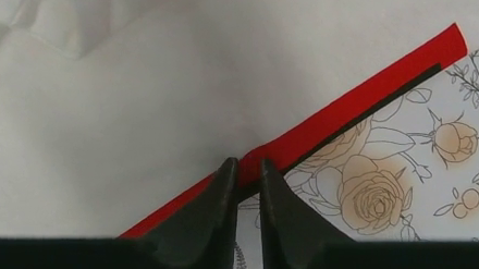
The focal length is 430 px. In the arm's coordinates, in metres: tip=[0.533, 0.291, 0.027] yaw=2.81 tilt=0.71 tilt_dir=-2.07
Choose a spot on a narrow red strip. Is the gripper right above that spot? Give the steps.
Narrow red strip: pixel (445, 47)
Where the gripper would land: (246, 163)
Error right in the picture ~ 0.073 m
Error up in the picture ~ 0.041 m
Picture right, in the arm's axes = (cos(yaw), sin(yaw)) = (cos(2.81), sin(2.81)) = (-0.946, 0.326)
Picture up, in the arm's axes = (-sin(yaw), cos(yaw)) = (-0.326, -0.946)
Move = error right * picture right + error up * picture up = 0.073 * (-0.946, 0.326) + 0.041 * (-0.326, -0.946) = (-0.082, -0.015) m
New position = tip + move = (0.533, 0.291) + (-0.082, -0.015) = (0.451, 0.276) m
Length of the move = sqrt((-0.082)**2 + (-0.015)**2) = 0.083 m
Lined up (within 0.02 m)? 0.083 >= 0.02, so no
